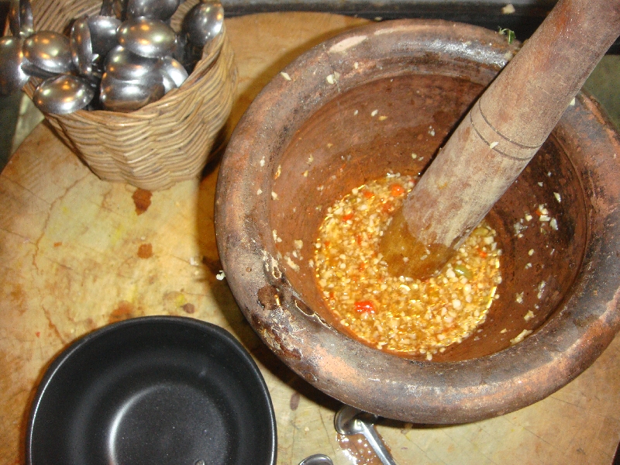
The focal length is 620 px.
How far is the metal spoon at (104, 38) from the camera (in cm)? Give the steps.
Edge pixels: (103, 15), (103, 56)
Actual span across the view ≈ 3.6 cm
Apparent span = 56 − 15 = 41 px
Distance from the camera = focal length × actual span / apparent span = 620 × 3.6 / 41 = 54.4 cm
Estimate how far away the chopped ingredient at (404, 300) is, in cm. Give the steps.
Edge pixels: (313, 266), (500, 266)
Actual span across the view ≈ 15.3 cm
Apparent span = 500 − 313 = 187 px
Distance from the camera = focal length × actual span / apparent span = 620 × 15.3 / 187 = 50.7 cm
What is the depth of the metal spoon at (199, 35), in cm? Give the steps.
Edge pixels: (223, 8), (183, 62)
Actual span across the view ≈ 5.8 cm
Apparent span = √((223 − 183)² + (62 − 8)²) = 67 px
Distance from the camera = focal length × actual span / apparent span = 620 × 5.8 / 67 = 53.7 cm
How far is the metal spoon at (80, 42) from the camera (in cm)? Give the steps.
Edge pixels: (78, 18), (84, 75)
Actual span across the view ≈ 4.9 cm
Apparent span = √((84 − 78)² + (75 − 18)²) = 57 px
Distance from the camera = focal length × actual span / apparent span = 620 × 4.9 / 57 = 53.3 cm
